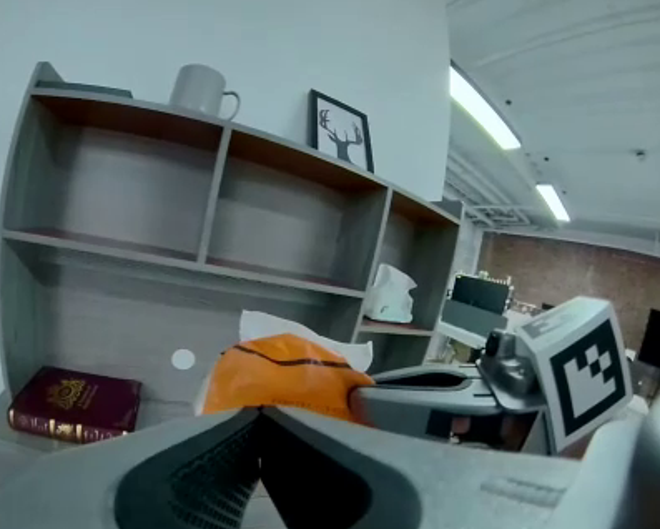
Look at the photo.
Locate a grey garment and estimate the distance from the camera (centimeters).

I can't tell, because I don't see any grey garment.

